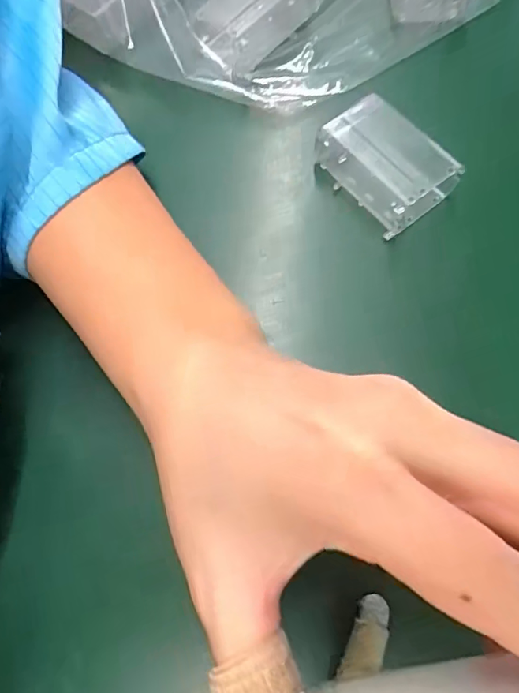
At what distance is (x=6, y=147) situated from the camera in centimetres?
16.3

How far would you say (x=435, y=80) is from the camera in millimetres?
258

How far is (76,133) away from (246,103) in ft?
0.34

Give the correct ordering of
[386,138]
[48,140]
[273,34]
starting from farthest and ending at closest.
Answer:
1. [273,34]
2. [386,138]
3. [48,140]

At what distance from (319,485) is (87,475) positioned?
0.433ft

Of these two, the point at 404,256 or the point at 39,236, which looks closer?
the point at 39,236

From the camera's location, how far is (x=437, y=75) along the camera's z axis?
258mm

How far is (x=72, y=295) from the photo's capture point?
0.17m

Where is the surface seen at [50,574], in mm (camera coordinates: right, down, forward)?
(-81, 88, 192)

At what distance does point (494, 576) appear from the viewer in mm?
96

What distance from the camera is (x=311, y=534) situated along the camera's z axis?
108 mm

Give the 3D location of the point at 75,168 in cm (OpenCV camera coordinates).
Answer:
(-6.5, -6.3, 17.4)

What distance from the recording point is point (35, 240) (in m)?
0.17

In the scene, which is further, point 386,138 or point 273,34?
point 273,34

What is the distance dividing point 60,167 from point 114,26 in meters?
0.13

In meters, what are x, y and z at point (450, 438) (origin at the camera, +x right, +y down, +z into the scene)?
(0.043, 0.021, 0.111)

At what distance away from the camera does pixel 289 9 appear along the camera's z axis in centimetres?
24.8

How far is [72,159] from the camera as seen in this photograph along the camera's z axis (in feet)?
0.57

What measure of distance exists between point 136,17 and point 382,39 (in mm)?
133

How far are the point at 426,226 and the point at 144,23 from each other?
18.7cm

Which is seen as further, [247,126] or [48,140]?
[247,126]

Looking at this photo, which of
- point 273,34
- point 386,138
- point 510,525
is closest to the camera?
point 510,525
